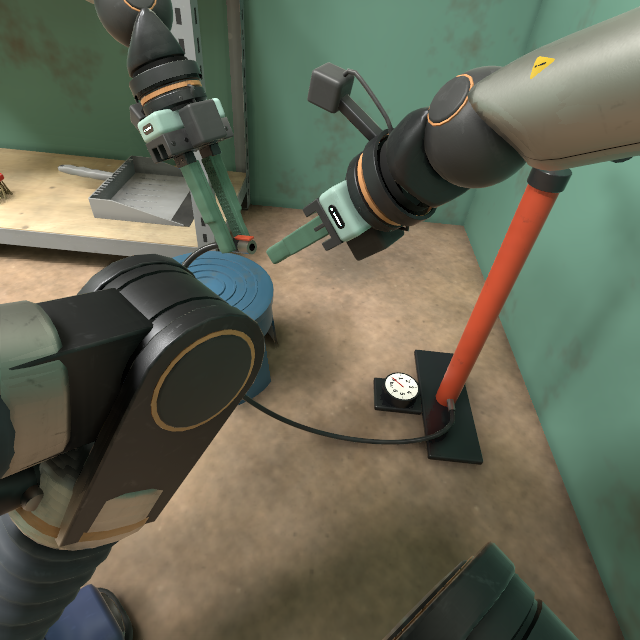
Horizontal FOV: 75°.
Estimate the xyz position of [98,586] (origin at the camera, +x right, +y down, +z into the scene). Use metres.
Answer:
(-0.273, 0.329, 0.517)

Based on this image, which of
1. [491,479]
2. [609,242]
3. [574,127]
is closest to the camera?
[574,127]

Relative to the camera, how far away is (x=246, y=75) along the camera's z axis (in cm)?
102.8

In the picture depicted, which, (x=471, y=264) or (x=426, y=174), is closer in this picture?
(x=426, y=174)

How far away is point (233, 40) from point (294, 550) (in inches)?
41.71

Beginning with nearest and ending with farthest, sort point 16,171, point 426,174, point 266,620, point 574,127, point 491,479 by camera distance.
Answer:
point 574,127 → point 426,174 → point 266,620 → point 491,479 → point 16,171

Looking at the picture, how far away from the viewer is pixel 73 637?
436 millimetres

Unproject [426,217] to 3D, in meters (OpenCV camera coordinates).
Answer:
(0.077, -0.074, 0.304)

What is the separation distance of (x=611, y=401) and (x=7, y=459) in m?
0.677

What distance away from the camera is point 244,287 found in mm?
698

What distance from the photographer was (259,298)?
680mm

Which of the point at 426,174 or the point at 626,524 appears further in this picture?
the point at 626,524

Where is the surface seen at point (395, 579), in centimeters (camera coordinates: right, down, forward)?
(9.9, 34.0, 54.9)

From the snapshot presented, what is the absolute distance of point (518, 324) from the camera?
86.9cm

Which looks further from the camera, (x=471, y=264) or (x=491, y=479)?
(x=471, y=264)

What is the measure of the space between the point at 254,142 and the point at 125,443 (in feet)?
3.370

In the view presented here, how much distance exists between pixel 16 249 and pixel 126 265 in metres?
0.911

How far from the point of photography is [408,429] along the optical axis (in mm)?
721

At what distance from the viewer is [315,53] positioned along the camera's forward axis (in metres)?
0.989

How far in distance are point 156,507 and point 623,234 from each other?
672mm

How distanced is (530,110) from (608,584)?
0.640 m

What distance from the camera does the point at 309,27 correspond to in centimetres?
95.5

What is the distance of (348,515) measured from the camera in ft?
1.986
